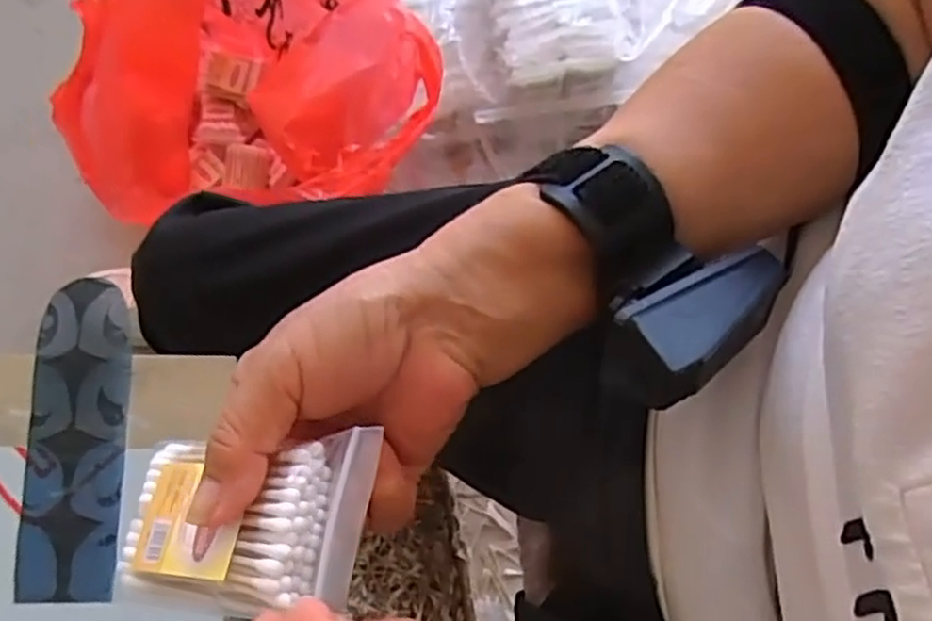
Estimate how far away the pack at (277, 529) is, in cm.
24.5
